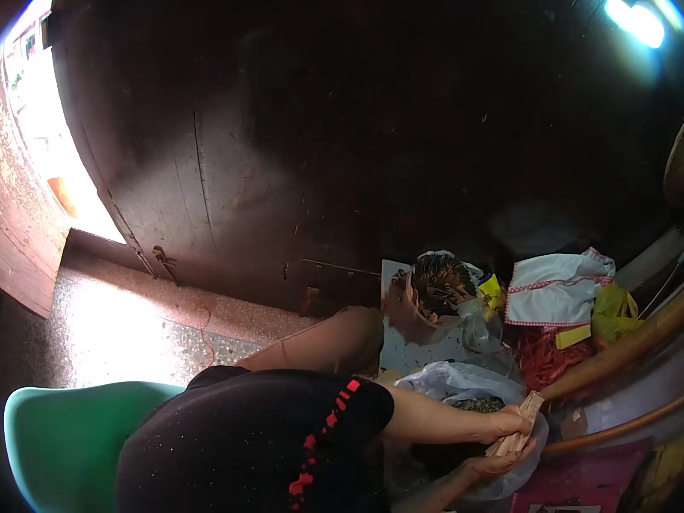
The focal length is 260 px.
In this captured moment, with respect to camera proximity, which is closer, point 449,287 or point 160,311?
point 449,287

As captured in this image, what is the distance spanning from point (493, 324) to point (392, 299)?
0.315 meters

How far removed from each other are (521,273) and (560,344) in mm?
233

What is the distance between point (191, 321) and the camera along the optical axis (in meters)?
0.916

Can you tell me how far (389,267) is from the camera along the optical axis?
64.2cm

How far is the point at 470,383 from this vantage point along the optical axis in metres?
0.417

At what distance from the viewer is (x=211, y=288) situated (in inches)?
38.44

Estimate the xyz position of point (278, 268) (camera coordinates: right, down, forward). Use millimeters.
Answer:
(-198, 38, 802)

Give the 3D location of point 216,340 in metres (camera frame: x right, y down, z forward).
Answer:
(-0.494, 0.333, 0.913)

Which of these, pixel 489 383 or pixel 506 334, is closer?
pixel 489 383

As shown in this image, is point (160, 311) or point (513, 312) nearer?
point (513, 312)

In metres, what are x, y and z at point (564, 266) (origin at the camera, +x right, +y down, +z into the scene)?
(0.612, 0.031, 0.528)

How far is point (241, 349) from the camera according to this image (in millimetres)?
931

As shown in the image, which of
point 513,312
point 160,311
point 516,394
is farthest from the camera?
point 160,311

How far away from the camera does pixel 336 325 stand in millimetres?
484

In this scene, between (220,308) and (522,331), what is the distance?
3.544 ft

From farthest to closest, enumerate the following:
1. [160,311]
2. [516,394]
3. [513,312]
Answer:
[160,311], [513,312], [516,394]

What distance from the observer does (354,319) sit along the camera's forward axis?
50.0cm

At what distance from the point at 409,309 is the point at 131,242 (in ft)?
3.068

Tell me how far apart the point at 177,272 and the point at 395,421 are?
0.906 m

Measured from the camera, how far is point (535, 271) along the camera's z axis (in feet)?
1.864

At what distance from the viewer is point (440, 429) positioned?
0.978 feet

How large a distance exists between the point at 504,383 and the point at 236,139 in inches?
27.69
